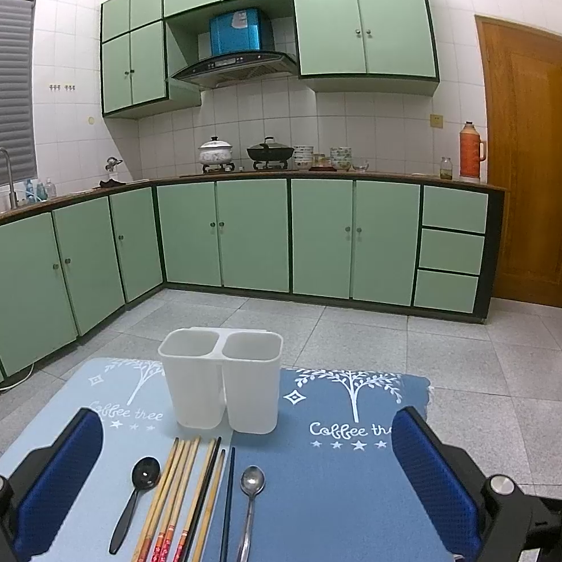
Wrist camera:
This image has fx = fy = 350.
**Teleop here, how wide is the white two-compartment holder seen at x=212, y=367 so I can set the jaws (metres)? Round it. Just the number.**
0.14

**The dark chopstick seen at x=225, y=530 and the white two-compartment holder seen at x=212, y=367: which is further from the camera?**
white two-compartment holder

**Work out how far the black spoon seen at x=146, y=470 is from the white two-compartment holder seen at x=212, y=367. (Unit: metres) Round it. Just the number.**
0.15

